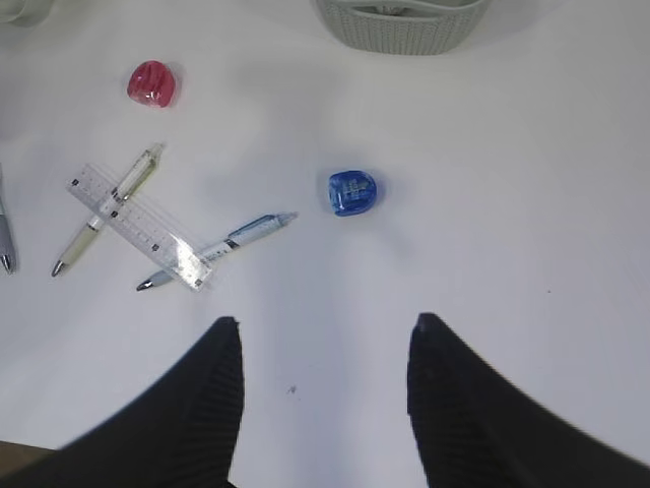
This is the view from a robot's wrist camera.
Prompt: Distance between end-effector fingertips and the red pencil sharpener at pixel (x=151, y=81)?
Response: 40.6 cm

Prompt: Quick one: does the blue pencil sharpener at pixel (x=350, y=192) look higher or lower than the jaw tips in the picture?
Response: higher

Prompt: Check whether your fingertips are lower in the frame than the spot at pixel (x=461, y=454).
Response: no

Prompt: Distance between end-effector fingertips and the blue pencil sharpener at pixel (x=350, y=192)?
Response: 30.5 cm

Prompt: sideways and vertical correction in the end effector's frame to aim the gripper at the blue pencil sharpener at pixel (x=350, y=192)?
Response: right by 3.0 cm, down by 7.6 cm

